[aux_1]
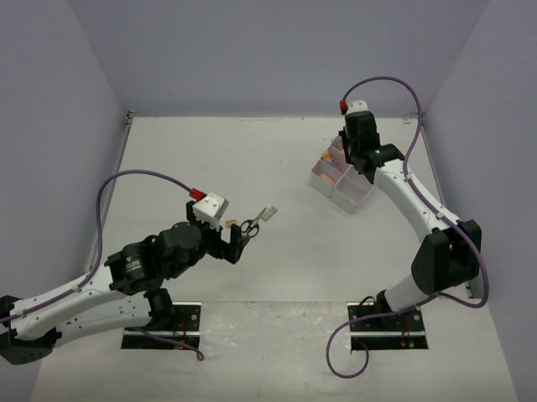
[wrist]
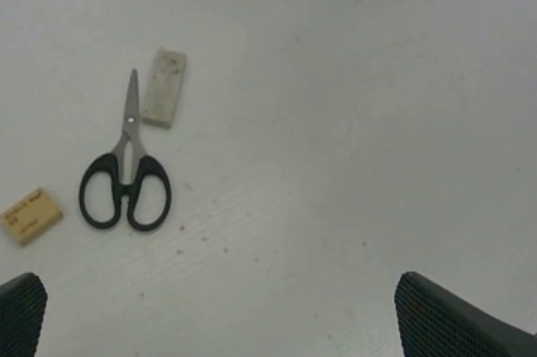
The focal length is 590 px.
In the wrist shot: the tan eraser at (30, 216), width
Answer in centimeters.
3.3 cm
